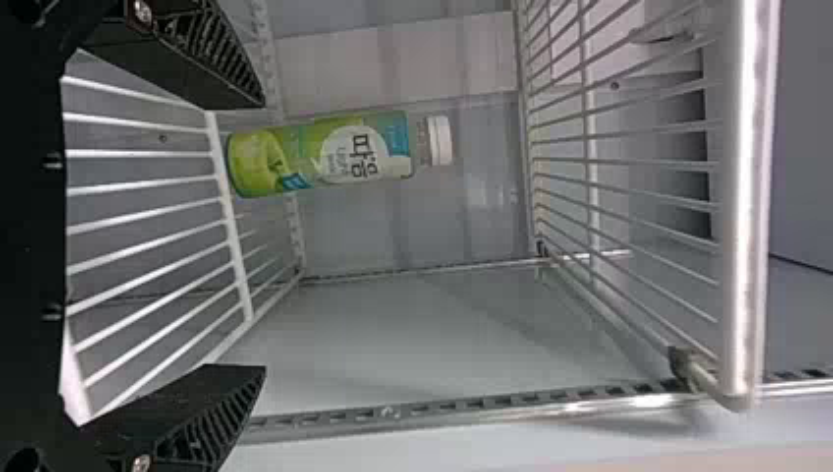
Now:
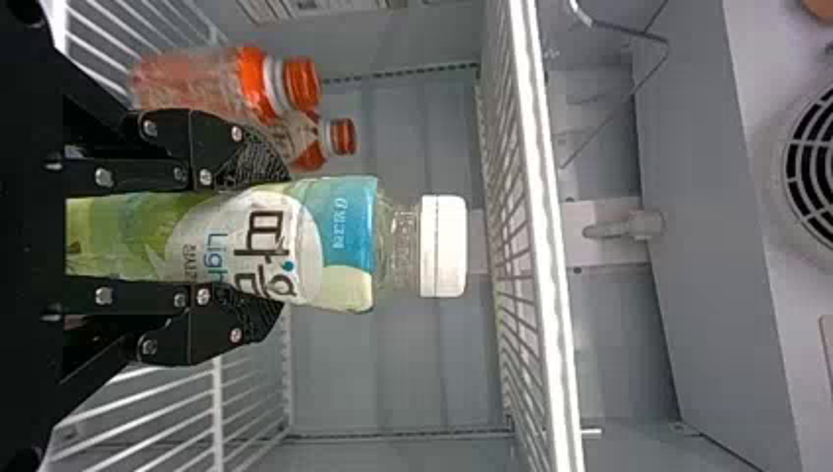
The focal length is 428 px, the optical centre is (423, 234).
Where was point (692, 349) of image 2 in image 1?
hidden
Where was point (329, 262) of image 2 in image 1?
moved
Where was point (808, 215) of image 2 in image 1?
out of view
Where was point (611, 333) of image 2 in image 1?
[647, 153]
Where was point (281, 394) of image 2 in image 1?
[290, 237]
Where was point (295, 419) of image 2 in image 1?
[308, 263]
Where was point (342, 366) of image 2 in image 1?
[354, 205]
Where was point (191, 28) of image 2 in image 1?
out of view
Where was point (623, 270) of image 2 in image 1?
[667, 82]
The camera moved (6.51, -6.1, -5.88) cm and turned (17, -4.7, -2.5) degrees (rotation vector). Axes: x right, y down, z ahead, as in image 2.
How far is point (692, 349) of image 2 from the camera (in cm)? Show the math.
Match in image 1: hidden, so can't triangulate
Depth by eye ≈ 45.4 cm
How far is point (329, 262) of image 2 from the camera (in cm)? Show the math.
Match in image 1: it moved, so can't triangulate
Depth by eye ≈ 14.4 cm
